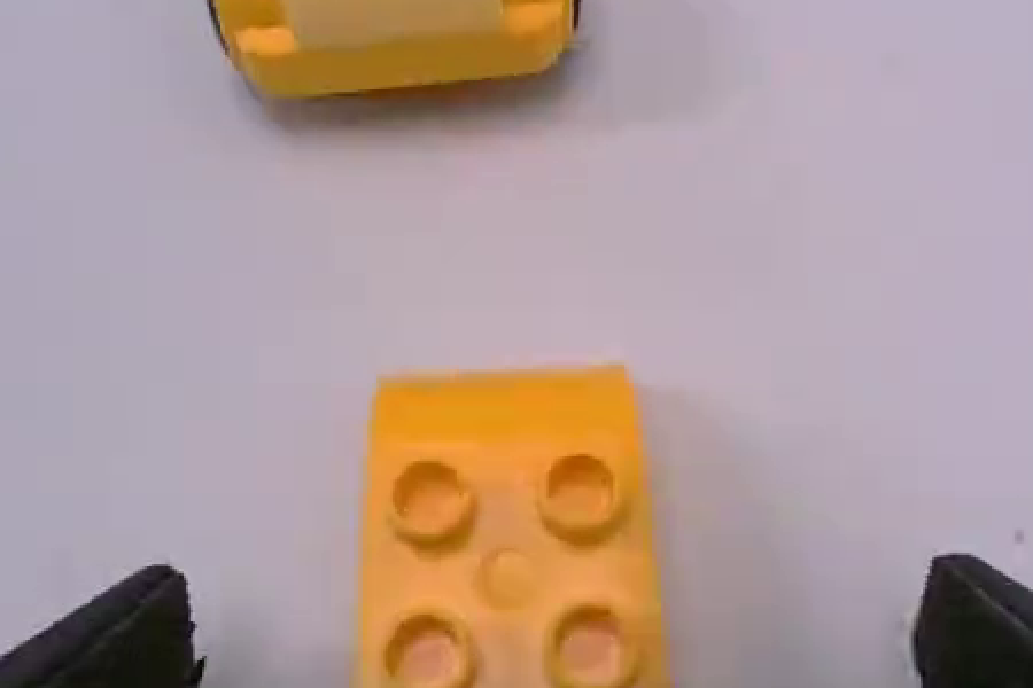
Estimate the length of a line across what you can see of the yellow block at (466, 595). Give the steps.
True size ≈ 3.1 cm
Opposite edges: (361, 595), (657, 595)
Size in the image = 657 - 361 = 296 px
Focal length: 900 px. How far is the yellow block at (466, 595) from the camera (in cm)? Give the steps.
Depth = focal length · true size / size in the image = 900 · 3.1 / 296 = 9.4 cm
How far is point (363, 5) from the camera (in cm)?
13.3
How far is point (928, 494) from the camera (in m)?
0.122
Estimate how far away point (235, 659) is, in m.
0.110
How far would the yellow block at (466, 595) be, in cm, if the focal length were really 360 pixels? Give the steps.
Depth = focal length · true size / size in the image = 360 · 3.1 / 296 = 3.8 cm
